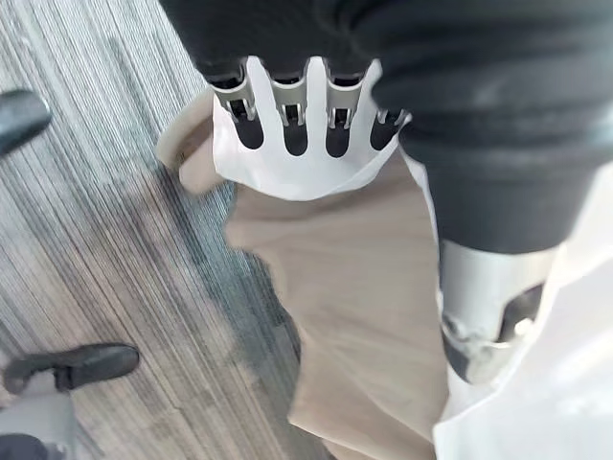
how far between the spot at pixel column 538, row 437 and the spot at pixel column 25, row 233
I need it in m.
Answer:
0.639 m
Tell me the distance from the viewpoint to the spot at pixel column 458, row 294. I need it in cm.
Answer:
6.5 cm
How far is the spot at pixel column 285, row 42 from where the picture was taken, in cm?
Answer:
7.3 cm
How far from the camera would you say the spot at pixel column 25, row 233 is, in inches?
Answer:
17.3 in
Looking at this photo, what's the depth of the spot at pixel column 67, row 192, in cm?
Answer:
46.1 cm
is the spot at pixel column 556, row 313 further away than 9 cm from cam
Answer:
yes
